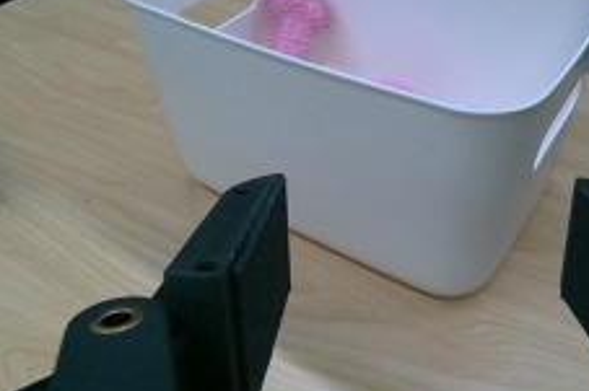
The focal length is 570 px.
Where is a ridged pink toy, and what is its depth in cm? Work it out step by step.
Position in the image: (299, 14)
Edges: (260, 1), (315, 35)
Apparent span = √((315 − 260)² + (35 − 1)²) = 65 px
Actual span ≈ 4.8 cm
Depth = focal length × actual span ÷ apparent span = 570 × 4.8 ÷ 65 = 42.1 cm
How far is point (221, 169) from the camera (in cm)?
37.4
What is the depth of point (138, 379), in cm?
5.8
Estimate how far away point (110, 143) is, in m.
0.454
